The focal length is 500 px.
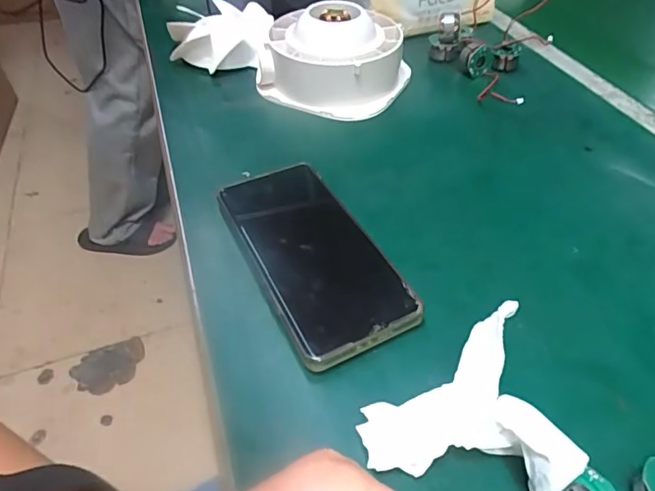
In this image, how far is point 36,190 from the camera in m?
1.642

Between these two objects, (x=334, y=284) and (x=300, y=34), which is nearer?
(x=334, y=284)

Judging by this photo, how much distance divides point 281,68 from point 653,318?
353 mm

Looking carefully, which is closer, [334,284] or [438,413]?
[438,413]

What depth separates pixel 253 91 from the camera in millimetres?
491

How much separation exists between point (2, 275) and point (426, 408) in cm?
159.5

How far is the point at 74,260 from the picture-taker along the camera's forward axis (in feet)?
4.829

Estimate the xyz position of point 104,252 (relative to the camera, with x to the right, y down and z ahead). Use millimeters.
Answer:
(-623, 19, 1426)

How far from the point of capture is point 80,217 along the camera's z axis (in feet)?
5.046

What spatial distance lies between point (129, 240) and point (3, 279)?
413 mm

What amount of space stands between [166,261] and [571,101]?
1128 millimetres

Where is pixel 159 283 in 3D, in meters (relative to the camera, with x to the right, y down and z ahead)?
(-0.440, 0.099, 1.334)

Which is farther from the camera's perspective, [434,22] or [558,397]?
[434,22]

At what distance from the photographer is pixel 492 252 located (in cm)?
33.1

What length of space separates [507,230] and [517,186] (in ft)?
0.178

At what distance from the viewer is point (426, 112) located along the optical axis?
0.457 m

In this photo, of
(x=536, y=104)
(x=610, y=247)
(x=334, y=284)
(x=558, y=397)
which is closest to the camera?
(x=558, y=397)

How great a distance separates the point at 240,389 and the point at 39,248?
147.1cm

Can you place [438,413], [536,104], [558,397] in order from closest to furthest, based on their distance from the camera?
[438,413] < [558,397] < [536,104]

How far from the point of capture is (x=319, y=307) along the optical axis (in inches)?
11.53

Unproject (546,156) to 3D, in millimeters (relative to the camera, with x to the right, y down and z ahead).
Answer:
(182, -74, 400)

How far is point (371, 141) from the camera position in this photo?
0.429m

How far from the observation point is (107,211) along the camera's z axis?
4.479 ft
